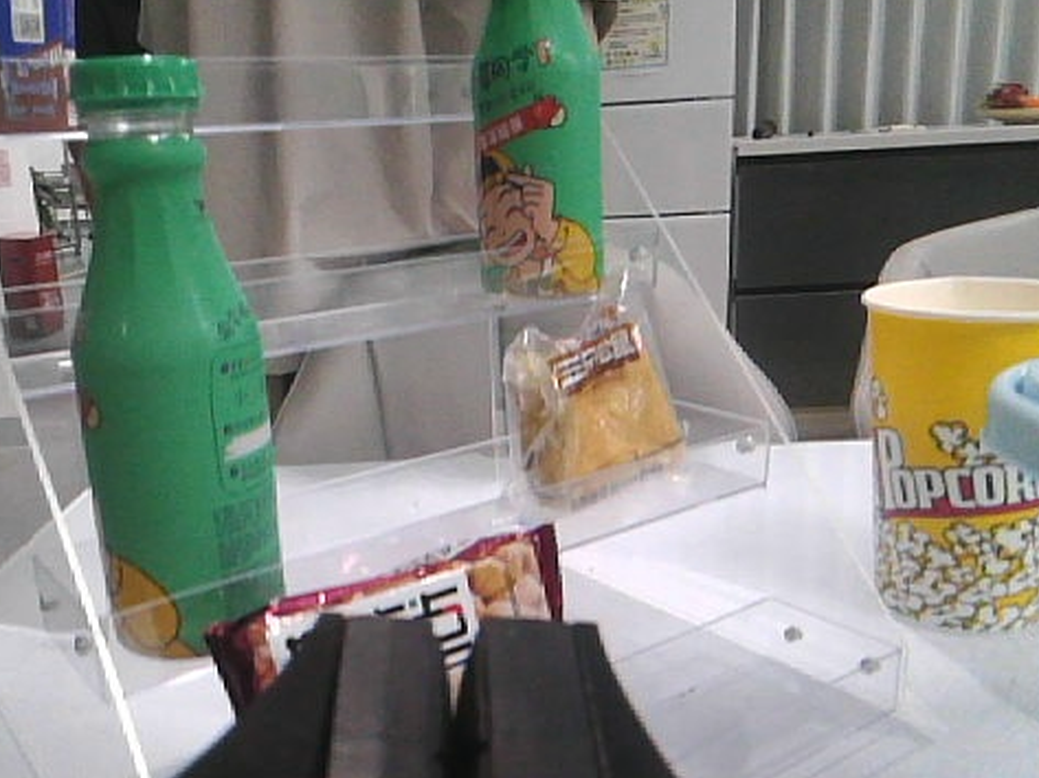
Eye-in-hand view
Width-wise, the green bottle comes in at 2.4 inches.
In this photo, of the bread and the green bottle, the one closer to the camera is the green bottle.
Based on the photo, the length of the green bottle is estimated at 7.9 inches.
